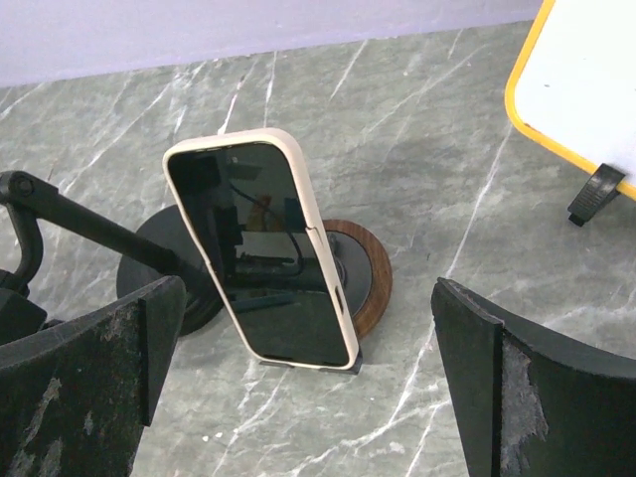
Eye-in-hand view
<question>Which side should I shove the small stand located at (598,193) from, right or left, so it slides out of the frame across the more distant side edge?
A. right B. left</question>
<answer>A</answer>
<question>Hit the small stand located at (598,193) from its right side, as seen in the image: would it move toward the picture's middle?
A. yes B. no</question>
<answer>A</answer>
